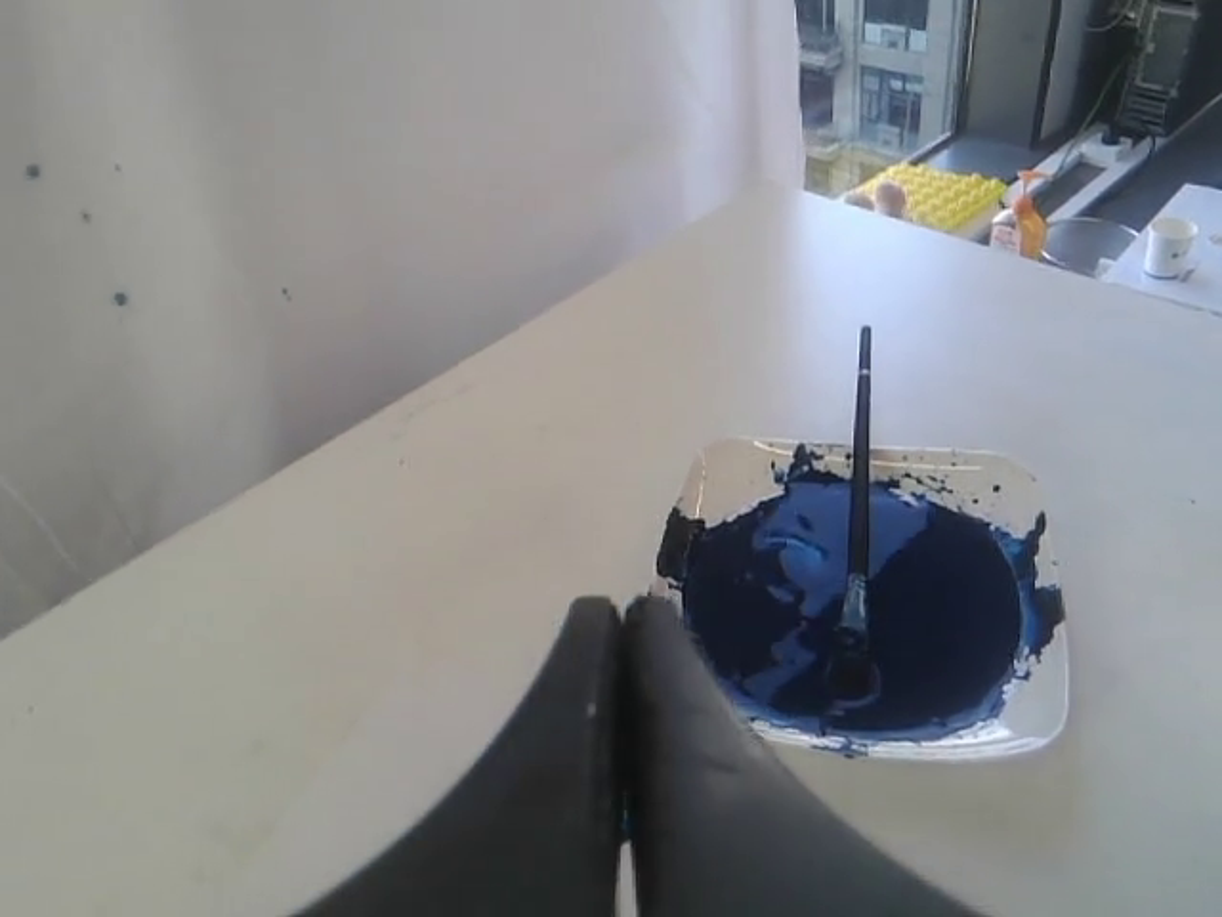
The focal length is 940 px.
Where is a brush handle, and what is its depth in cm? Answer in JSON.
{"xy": [860, 497], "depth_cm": 62.6}
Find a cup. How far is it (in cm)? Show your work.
Location: (1169, 247)
Edge pixels: (1162, 277), (1177, 218)
Apparent size = sqrt((1177 - 1162)^2 + (277 - 218)^2) = 61 px
True size ≈ 10.5 cm
Distance from the camera = focal length * true size / apparent size = 940 * 10.5 / 61 = 161.8 cm
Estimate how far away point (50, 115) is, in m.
0.631
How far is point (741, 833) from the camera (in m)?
0.069
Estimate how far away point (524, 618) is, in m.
0.609
